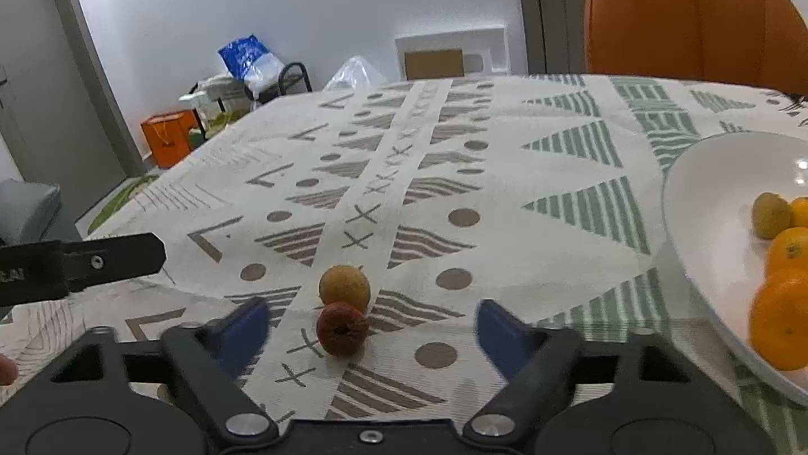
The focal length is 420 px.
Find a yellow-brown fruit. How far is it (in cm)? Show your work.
Position in the image: (344, 285)
Endpoints: (319, 281), (371, 292)
Span in pixels = sqrt((371 - 319)^2 + (292 - 281)^2) = 53 px
True span ≈ 2.7 cm
Depth = focal length * true span / span in pixels = 420 * 2.7 / 53 = 21.4 cm
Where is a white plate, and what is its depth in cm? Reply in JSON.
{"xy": [707, 238], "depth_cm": 16.7}
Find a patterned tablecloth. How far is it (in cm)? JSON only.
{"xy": [472, 148], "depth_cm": 31.8}
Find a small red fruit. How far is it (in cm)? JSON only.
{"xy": [341, 329], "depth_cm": 18.8}
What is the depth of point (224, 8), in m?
1.86
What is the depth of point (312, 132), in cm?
42.9
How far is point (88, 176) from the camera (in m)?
2.24
